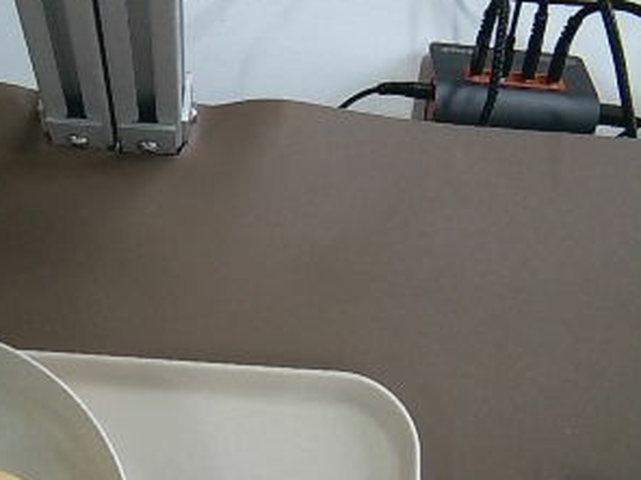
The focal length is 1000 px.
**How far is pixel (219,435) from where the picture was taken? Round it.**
about 42 cm

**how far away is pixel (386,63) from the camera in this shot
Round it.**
about 63 cm

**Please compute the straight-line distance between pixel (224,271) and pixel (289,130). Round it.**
about 8 cm

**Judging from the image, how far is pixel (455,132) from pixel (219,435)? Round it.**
about 19 cm

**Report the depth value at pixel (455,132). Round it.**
about 50 cm

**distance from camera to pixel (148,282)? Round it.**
about 45 cm

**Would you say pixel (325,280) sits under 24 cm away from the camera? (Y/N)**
N

